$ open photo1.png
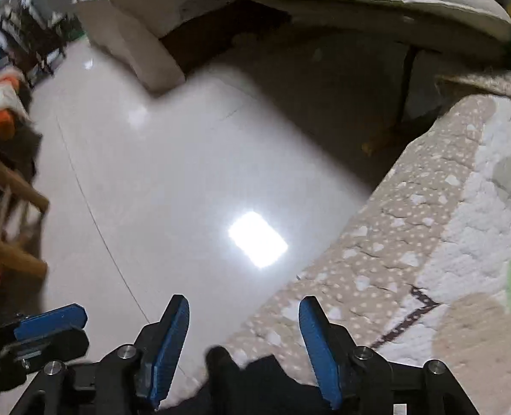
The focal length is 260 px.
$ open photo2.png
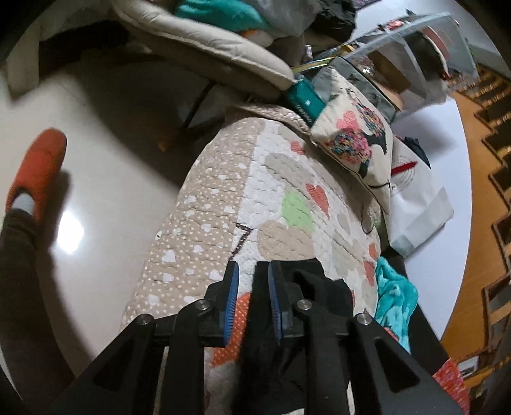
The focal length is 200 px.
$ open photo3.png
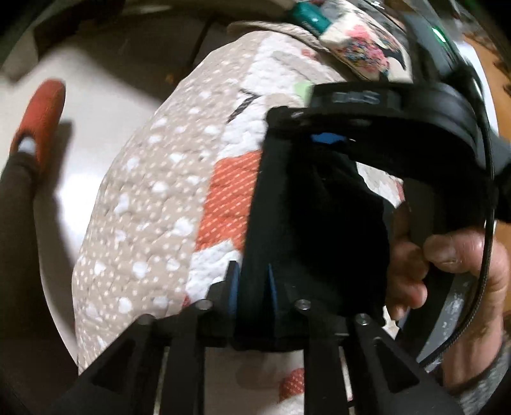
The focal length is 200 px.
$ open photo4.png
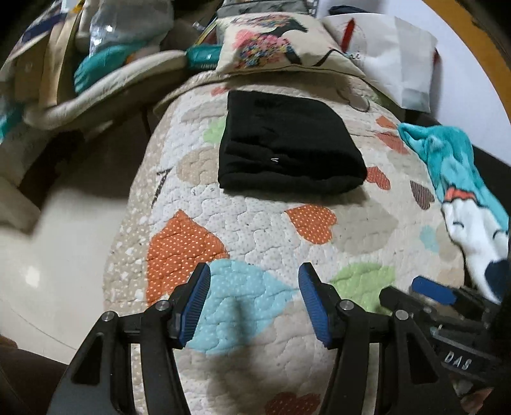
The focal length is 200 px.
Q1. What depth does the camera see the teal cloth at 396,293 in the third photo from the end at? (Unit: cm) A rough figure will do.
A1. Around 46cm.

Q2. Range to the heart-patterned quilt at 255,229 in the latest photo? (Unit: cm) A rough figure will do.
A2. The depth is 20cm.

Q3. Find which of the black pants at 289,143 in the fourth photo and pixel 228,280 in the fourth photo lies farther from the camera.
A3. the black pants at 289,143 in the fourth photo

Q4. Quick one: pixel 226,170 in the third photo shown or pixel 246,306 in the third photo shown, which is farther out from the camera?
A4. Pixel 226,170 in the third photo shown lies farther out.

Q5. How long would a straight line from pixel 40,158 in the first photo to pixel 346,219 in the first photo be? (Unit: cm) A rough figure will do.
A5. Around 119cm, point to point.

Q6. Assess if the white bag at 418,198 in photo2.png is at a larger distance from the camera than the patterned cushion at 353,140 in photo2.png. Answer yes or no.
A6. yes

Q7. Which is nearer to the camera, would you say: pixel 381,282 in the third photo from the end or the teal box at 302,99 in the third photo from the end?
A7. The closer one is the teal box at 302,99 in the third photo from the end.

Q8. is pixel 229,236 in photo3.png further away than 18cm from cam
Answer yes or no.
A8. no

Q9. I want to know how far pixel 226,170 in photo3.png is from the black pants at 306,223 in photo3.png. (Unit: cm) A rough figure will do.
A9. Straight line: 8cm.

